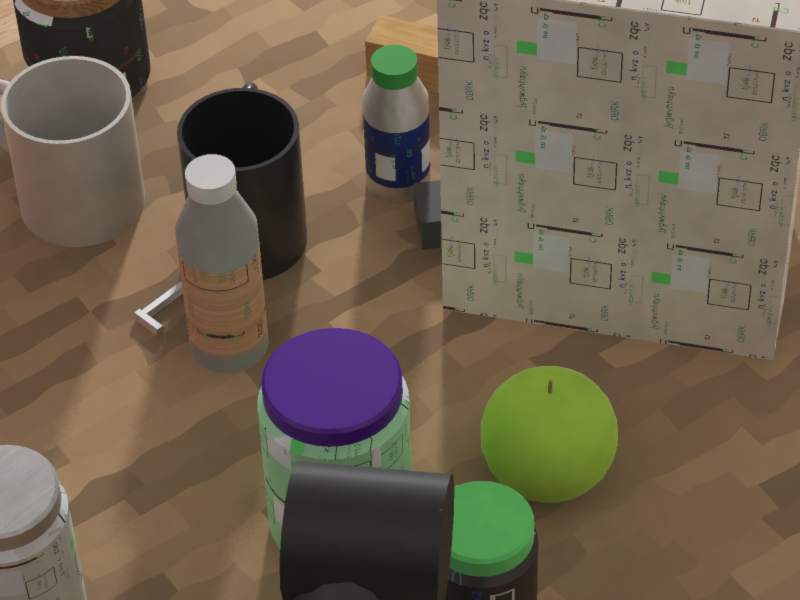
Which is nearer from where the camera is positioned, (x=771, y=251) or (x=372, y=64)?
(x=771, y=251)

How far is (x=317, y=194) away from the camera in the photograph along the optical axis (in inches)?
67.21

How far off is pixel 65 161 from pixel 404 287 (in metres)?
0.235

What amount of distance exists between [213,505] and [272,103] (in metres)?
0.275

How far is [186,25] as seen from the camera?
1.831 m

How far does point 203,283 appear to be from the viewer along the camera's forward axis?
1.540 m

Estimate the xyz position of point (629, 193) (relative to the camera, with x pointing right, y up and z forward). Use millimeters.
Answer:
(139, 64, 1516)

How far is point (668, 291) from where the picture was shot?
1.569m

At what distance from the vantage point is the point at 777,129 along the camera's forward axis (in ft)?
4.761

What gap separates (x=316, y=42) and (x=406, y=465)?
1.524ft

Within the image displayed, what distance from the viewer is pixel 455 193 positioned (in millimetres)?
1550

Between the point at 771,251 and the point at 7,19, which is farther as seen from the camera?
the point at 7,19

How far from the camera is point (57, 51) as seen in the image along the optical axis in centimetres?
172.0

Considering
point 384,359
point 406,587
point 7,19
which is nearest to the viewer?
point 406,587

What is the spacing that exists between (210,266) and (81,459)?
14.7cm

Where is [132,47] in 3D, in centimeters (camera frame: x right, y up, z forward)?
(-18.6, 17.5, 174.3)

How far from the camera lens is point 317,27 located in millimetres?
1826
